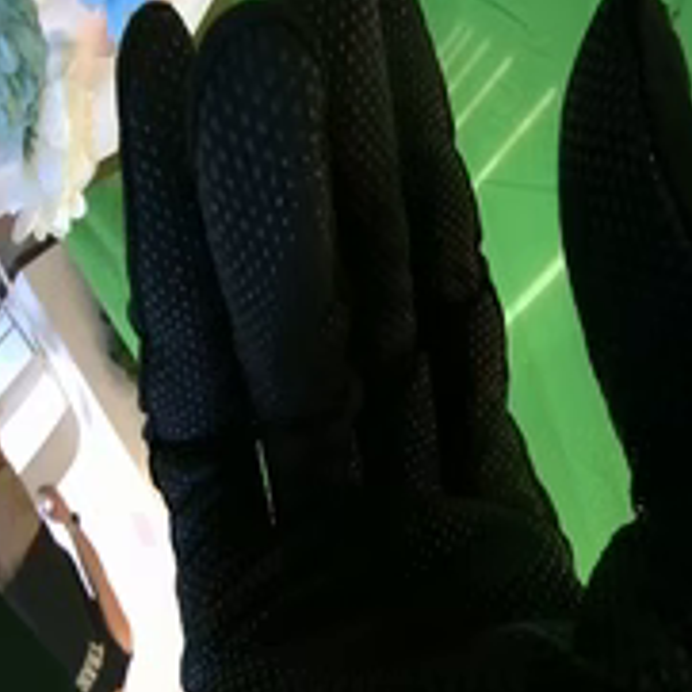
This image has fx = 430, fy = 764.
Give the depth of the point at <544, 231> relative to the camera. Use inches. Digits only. 23.7
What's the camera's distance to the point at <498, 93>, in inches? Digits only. 22.6
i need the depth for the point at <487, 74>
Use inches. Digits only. 22.5
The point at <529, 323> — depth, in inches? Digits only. 24.9
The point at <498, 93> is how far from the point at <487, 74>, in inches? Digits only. 0.8
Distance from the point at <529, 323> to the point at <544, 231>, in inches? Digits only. 3.1
